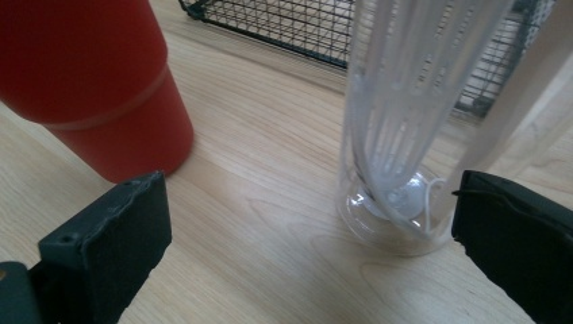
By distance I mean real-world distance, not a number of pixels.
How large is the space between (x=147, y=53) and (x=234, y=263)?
11.7 centimetres

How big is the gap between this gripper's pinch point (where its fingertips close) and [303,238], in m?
0.067

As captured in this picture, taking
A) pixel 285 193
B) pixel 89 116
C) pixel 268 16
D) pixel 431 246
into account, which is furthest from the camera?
pixel 268 16

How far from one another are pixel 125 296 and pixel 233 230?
10.8 centimetres

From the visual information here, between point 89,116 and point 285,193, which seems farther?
point 285,193

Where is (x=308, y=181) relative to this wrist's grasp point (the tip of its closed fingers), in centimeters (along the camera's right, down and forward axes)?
(0.6, 0.6, 7.7)

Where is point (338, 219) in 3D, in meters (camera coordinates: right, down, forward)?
(0.031, 0.034, 0.173)

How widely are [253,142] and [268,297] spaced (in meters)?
0.105

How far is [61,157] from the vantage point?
0.218 metres

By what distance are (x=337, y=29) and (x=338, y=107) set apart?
10.6cm

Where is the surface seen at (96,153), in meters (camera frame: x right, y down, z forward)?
(-0.105, -0.005, 0.162)

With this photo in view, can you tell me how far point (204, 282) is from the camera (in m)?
0.157

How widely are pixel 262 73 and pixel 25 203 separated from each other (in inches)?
7.80

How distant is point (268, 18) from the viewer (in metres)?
0.305

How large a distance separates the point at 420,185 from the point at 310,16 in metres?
0.216

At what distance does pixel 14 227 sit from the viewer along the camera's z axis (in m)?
0.186

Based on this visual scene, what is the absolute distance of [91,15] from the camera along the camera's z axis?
112 mm

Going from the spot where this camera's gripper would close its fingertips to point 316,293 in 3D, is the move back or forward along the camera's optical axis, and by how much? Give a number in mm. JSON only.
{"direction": "forward", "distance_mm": 38}

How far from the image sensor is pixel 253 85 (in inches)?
9.85

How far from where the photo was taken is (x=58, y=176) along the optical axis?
0.682ft

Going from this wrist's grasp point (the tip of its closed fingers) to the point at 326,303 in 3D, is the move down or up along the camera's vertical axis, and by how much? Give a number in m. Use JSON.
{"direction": "down", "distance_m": 0.065}

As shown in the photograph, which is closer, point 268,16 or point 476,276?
point 476,276

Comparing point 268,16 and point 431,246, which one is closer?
point 431,246

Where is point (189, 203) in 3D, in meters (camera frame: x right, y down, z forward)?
(-0.061, 0.027, 0.187)

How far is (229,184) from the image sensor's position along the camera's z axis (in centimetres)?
19.4

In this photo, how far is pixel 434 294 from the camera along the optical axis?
14.5 cm

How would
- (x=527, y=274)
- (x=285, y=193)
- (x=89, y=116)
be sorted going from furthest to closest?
(x=285, y=193) > (x=89, y=116) > (x=527, y=274)
